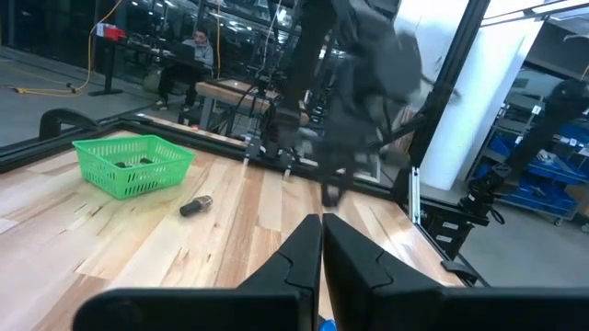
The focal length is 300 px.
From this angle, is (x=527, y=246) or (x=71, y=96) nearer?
(x=527, y=246)

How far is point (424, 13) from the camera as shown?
346.3 centimetres

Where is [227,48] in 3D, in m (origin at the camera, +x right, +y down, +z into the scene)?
(-0.813, -1.423, 3.510)

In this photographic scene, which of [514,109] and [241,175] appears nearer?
[241,175]

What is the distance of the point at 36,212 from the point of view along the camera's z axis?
1.177 ft

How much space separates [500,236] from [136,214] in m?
3.81

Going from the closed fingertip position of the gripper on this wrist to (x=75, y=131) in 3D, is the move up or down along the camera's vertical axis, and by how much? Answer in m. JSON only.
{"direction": "up", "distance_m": 0.092}

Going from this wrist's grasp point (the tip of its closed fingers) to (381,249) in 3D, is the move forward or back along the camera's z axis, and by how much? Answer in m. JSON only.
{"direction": "back", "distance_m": 0.036}

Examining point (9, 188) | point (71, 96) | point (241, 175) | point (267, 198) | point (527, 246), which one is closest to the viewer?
point (9, 188)

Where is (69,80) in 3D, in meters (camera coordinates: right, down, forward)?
(-2.921, -1.134, 3.788)

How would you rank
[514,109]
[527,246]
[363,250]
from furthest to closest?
1. [514,109]
2. [527,246]
3. [363,250]

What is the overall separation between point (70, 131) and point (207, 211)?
359 millimetres

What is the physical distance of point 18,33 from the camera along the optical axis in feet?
12.38

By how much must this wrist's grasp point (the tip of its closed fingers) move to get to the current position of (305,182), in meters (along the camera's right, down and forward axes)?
(0.011, 0.016, 0.632)

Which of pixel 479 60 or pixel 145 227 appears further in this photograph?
pixel 479 60

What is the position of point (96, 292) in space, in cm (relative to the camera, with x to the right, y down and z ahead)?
(-19.3, 12.0, 28.4)

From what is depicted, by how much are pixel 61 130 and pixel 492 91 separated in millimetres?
4058

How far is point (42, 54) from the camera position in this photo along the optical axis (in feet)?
12.70

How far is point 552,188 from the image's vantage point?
4.21m

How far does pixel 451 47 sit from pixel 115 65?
4.40m

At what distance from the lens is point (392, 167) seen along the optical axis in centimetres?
41.8

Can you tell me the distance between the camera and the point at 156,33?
3.53 meters

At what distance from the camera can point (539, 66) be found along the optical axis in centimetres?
379.6

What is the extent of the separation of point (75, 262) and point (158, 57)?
12.506ft

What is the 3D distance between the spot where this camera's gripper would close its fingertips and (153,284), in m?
0.28

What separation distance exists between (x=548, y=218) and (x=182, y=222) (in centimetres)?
586.5

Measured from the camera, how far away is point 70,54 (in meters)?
3.88
